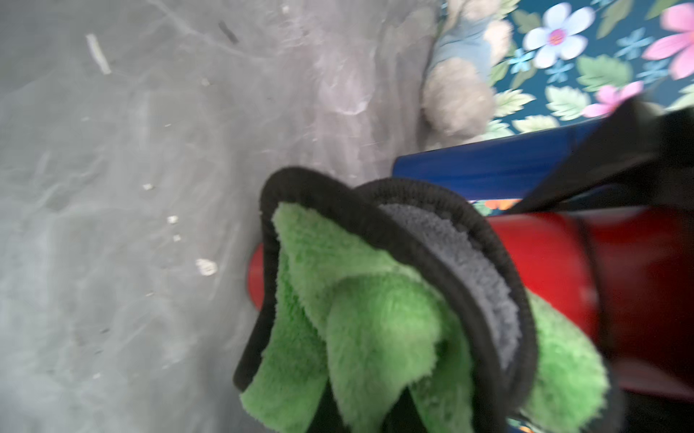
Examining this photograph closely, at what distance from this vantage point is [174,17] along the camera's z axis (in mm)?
155

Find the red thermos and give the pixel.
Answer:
[544, 262]

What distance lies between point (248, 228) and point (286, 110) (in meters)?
0.102

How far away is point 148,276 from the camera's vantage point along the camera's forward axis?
0.143 meters

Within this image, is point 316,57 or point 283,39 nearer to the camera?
point 283,39

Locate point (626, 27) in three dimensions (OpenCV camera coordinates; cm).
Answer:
(40.3, -25.7, 36.3)

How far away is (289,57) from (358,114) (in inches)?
3.81

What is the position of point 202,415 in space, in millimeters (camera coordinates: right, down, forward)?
(-103, 127, 161)

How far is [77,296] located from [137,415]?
72 millimetres

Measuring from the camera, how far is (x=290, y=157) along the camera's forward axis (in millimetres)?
218

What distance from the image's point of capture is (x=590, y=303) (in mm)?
82

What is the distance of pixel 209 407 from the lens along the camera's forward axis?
16.4 cm

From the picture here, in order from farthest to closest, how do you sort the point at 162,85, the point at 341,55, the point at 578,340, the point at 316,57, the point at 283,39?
the point at 341,55, the point at 316,57, the point at 283,39, the point at 162,85, the point at 578,340

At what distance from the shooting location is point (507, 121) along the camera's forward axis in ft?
1.576

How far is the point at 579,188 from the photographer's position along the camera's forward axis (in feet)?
0.299

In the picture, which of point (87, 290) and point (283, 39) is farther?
point (283, 39)

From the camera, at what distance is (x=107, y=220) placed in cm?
13.1

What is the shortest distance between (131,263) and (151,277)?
13mm
